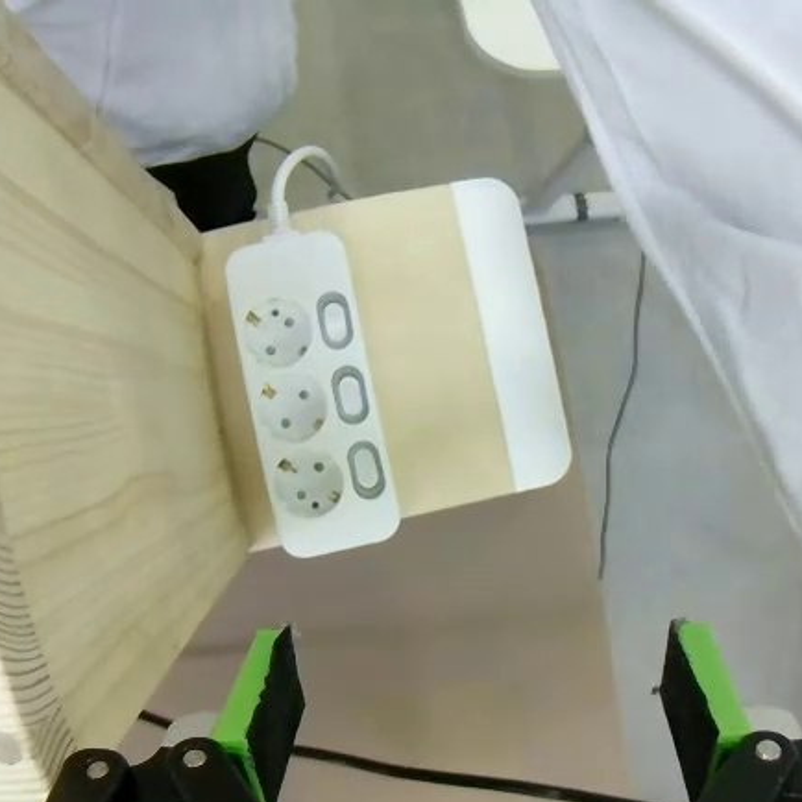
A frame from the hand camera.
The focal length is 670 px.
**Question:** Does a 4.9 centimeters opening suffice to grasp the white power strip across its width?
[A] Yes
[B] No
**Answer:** B

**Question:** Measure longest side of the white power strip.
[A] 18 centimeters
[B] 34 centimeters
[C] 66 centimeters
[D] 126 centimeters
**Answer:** A

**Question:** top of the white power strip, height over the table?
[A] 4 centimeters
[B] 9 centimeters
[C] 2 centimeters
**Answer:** B

